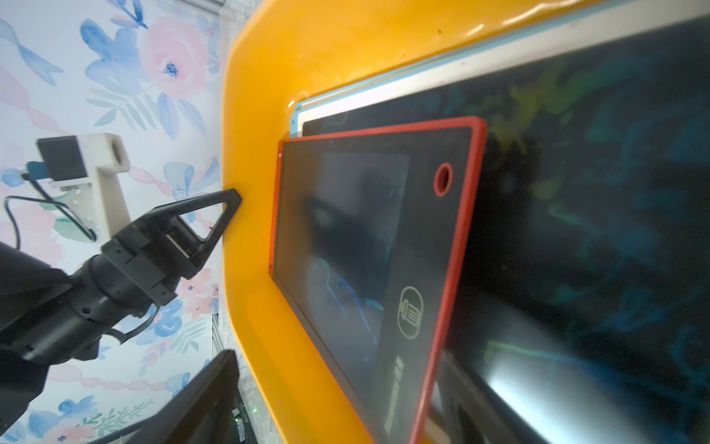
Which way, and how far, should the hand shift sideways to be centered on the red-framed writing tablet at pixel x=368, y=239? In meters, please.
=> 0.015 m to the right
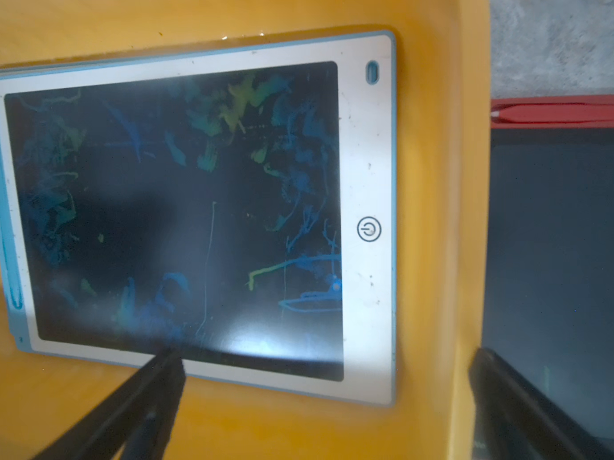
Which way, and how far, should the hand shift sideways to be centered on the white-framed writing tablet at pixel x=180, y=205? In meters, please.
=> 0.083 m to the left
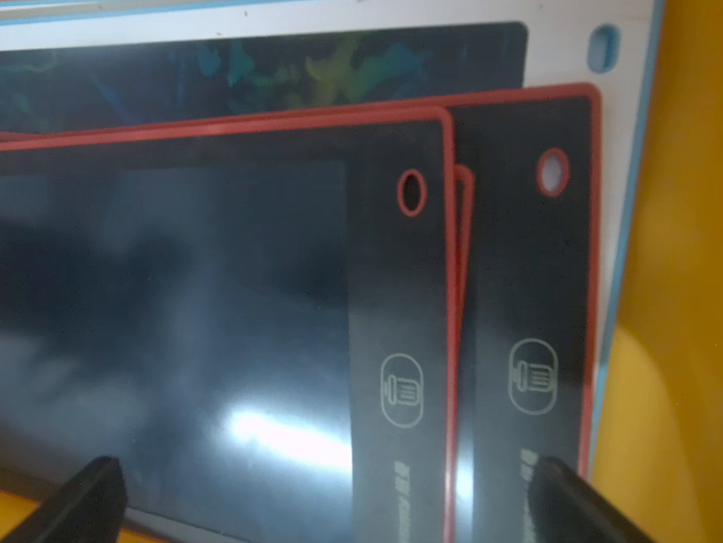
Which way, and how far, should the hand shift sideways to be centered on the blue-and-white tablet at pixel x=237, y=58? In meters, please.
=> 0.029 m to the left
